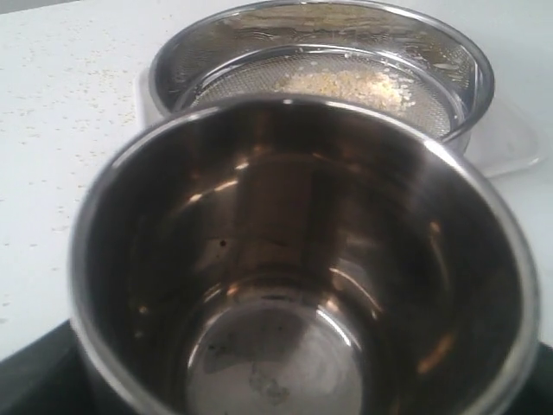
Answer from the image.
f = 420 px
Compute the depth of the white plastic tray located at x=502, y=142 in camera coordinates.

0.294m

